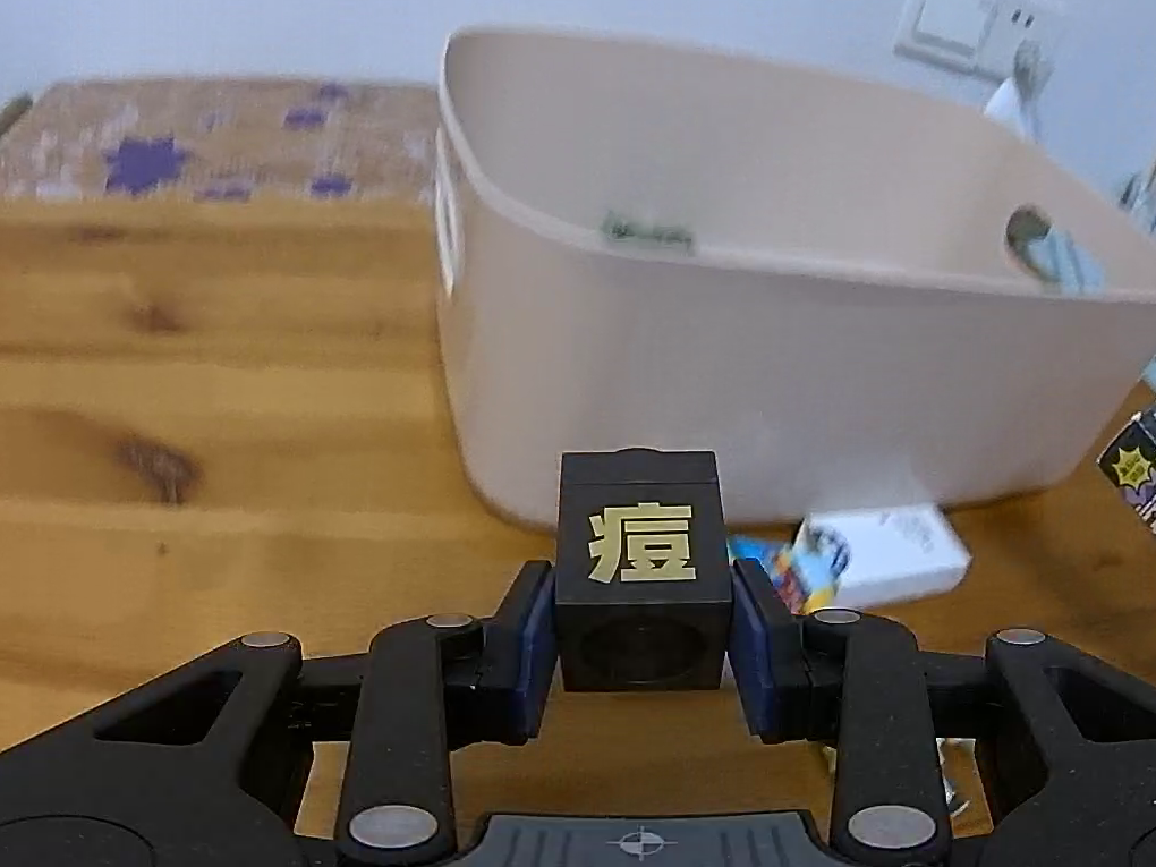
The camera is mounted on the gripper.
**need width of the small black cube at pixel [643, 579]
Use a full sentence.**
The estimated width of the small black cube at pixel [643, 579] is 2.8 centimetres.

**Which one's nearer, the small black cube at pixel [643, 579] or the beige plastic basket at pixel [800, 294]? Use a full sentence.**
For the small black cube at pixel [643, 579] versus the beige plastic basket at pixel [800, 294], closer to the camera is the small black cube.

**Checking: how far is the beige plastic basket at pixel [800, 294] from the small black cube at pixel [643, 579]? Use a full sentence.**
A string stretched from the beige plastic basket at pixel [800, 294] to the small black cube at pixel [643, 579] would measure 10.8 centimetres.

